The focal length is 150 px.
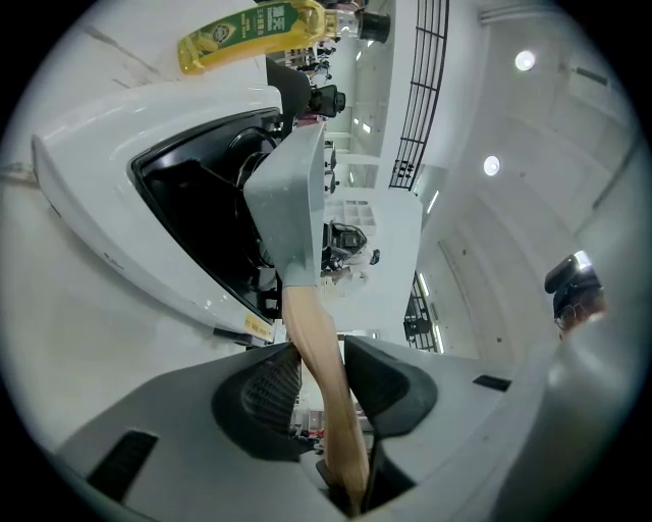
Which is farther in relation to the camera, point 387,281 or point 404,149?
point 404,149

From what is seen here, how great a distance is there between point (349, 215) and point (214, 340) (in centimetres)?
337.4

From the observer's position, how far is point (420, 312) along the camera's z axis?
436.3cm

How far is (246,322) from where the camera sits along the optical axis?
0.463 feet

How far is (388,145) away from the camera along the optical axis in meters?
3.42

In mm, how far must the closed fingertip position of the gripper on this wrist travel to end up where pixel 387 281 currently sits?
2891

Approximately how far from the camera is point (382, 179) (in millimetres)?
4273

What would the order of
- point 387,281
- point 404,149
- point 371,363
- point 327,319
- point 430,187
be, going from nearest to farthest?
point 371,363 < point 327,319 < point 387,281 < point 404,149 < point 430,187

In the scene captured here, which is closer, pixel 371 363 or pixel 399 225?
pixel 371 363

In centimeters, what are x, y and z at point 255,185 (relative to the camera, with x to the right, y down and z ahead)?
(-4.0, -4.2, 7.7)

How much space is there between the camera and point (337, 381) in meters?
0.09

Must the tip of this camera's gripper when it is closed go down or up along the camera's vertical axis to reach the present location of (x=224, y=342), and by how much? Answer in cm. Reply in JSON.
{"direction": "down", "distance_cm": 8.1}

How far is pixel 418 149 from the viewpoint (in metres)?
3.52

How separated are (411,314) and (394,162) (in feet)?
15.23

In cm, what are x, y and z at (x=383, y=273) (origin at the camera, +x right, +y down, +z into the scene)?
(108.7, 25.3, 280.8)

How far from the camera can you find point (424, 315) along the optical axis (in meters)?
4.33

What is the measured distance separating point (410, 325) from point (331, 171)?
494.6 cm

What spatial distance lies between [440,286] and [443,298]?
448 millimetres

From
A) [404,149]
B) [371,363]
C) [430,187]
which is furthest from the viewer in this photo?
[430,187]

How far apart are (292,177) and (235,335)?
179 mm

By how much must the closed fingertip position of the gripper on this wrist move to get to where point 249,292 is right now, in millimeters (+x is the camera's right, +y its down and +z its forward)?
(-90, -20, 41)

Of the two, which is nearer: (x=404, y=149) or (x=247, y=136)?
(x=247, y=136)

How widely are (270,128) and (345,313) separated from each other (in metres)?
2.64

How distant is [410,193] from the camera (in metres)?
4.10

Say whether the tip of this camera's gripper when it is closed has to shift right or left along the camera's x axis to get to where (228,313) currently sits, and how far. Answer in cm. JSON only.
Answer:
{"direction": "left", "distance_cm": 9.3}

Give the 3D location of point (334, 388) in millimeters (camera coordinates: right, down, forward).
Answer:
(6, 91, 90)

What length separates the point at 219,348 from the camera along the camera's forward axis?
0.636 ft
